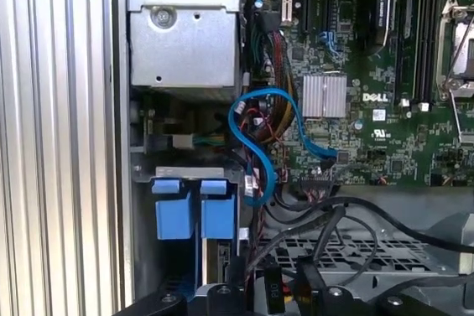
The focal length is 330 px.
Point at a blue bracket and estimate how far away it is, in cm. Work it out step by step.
Location: (219, 209)
Edges: (217, 180), (217, 238)
Span in pixels = 238 - 180 = 58 px
Physical span ≈ 3.8 cm
Depth = focal length × physical span / span in pixels = 330 × 3.8 / 58 = 21.6 cm
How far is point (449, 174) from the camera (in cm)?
35.1
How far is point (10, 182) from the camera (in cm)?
36.5
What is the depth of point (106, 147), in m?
0.366
